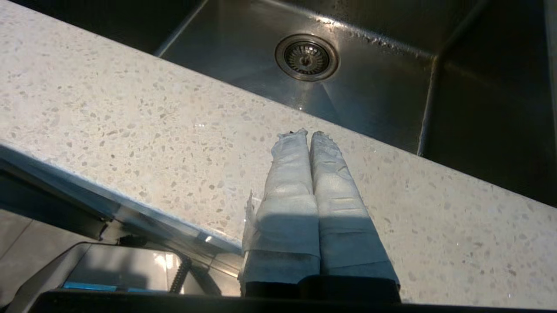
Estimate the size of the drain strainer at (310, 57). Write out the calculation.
True size ≈ 11.7 cm
Opposite edges: (275, 57), (337, 57)
Size in pixels = 337 - 275 = 62 px
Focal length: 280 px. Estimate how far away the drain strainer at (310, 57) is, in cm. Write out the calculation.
Depth = focal length * true size / size in pixels = 280 * 11.7 / 62 = 52.8 cm
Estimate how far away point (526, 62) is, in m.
0.301
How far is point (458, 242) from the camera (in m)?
0.157
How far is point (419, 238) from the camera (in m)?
0.154
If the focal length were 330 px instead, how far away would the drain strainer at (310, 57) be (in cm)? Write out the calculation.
Depth = focal length * true size / size in pixels = 330 * 11.7 / 62 = 62.3 cm
